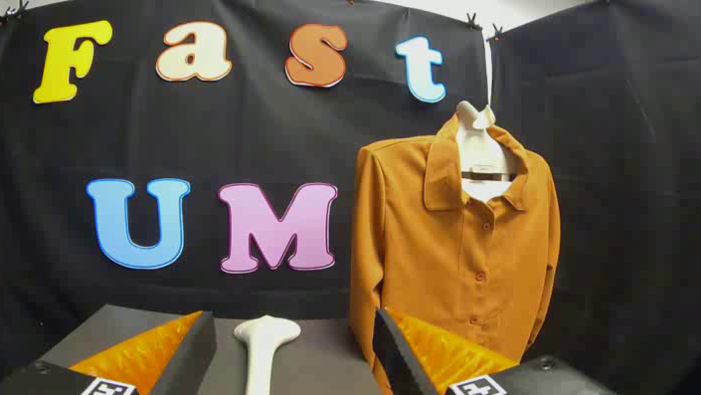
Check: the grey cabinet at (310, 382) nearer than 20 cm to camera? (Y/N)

N

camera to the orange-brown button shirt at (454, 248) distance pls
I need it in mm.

Roughly 501 mm

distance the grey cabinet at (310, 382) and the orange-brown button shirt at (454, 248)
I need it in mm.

Roughly 326 mm

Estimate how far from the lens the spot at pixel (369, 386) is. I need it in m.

Roughly 0.413 m

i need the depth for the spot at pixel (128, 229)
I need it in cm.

Roughly 77.5 cm

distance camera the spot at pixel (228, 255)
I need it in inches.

Roughly 35.4 in

